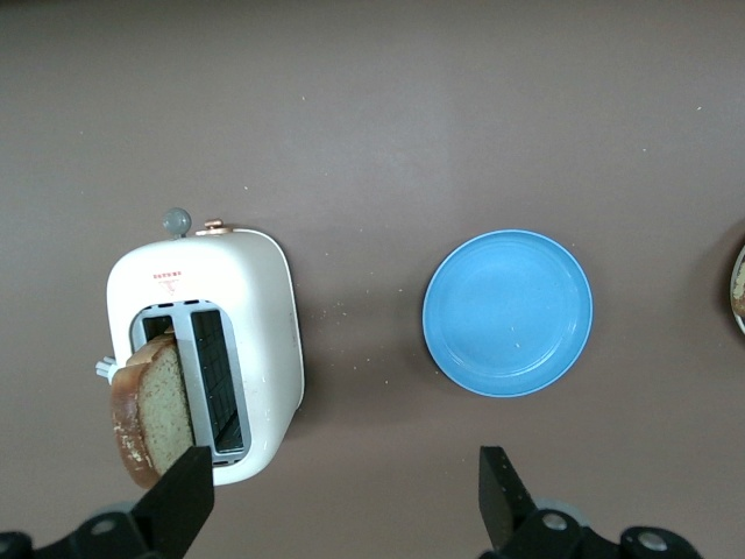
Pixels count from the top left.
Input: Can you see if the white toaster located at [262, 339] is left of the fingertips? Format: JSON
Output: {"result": true}
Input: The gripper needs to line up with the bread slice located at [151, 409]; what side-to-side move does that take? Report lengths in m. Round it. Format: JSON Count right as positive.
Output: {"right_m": -0.16}
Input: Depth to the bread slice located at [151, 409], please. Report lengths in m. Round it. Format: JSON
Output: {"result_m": 0.34}
